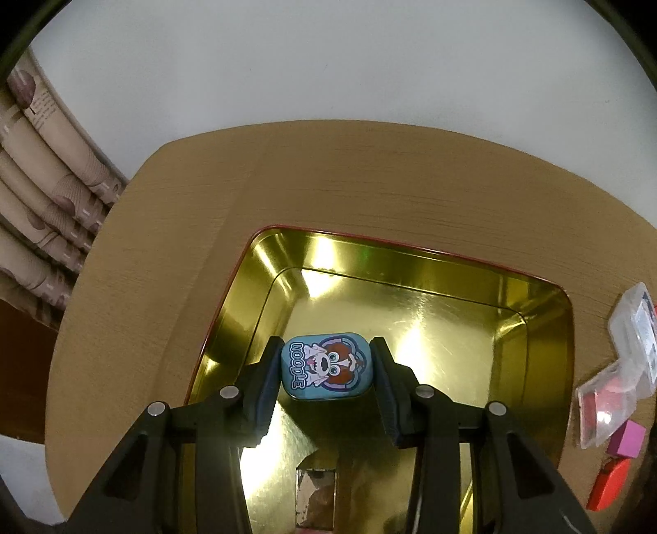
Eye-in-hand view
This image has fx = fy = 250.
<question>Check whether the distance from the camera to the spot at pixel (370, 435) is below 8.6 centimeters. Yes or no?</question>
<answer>No.</answer>
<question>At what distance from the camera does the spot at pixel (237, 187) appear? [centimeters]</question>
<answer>22.2 centimeters, roughly.</answer>
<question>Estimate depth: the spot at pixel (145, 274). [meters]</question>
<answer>The depth is 0.198 meters.</answer>
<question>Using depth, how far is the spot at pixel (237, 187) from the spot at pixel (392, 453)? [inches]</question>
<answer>I'd say 9.7 inches.</answer>
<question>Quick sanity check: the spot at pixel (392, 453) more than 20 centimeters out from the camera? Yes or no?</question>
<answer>No.</answer>
